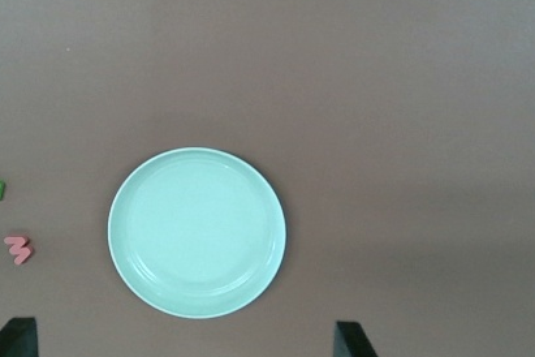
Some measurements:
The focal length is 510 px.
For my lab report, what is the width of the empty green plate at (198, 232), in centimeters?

Looks like 19.9 centimeters.

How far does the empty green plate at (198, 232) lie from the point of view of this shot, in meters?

Around 0.580 meters.

